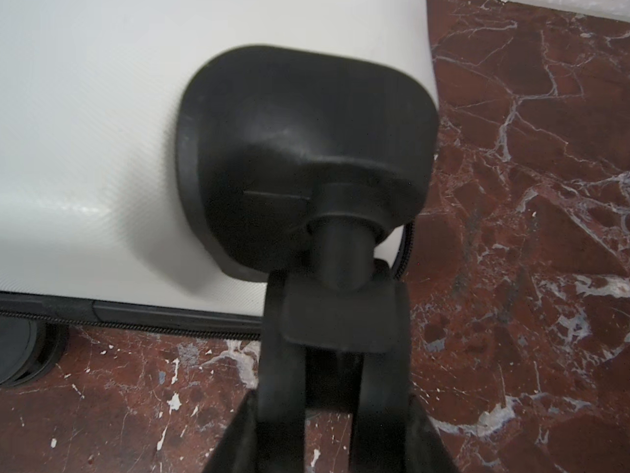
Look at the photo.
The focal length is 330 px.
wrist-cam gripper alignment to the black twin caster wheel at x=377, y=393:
1.2 centimeters right, then 2.6 centimeters up
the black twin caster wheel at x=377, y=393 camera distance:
6.9 centimeters
